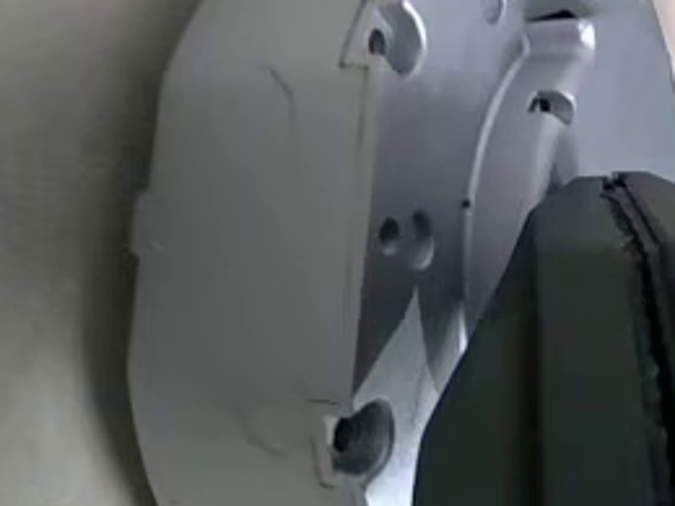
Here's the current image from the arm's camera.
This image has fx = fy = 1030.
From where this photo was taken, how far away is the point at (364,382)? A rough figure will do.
About 9 centimeters.
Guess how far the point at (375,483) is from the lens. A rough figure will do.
About 9 centimeters.
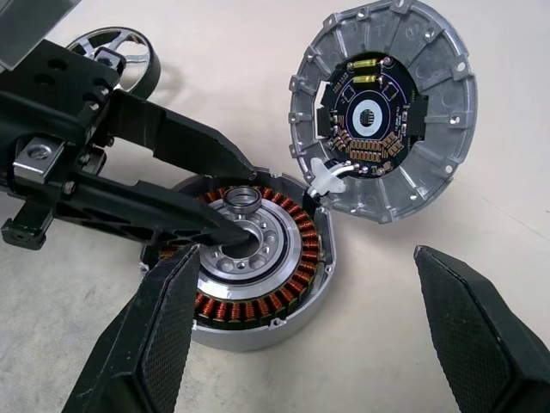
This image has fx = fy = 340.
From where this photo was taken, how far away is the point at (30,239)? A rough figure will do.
About 11 centimeters.
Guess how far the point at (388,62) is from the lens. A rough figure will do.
About 12 centimeters.
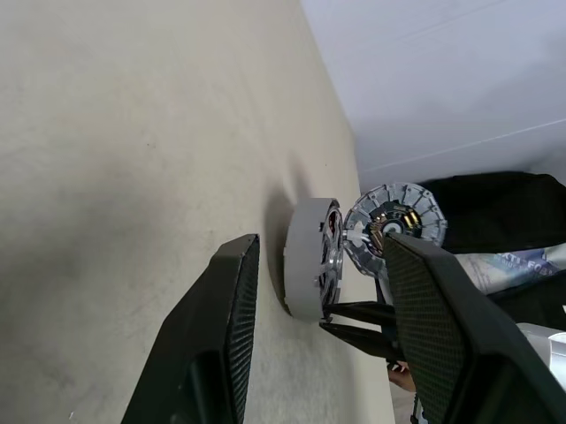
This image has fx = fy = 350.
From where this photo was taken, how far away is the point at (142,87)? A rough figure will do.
About 16 centimeters.
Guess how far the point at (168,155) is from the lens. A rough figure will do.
About 16 centimeters.
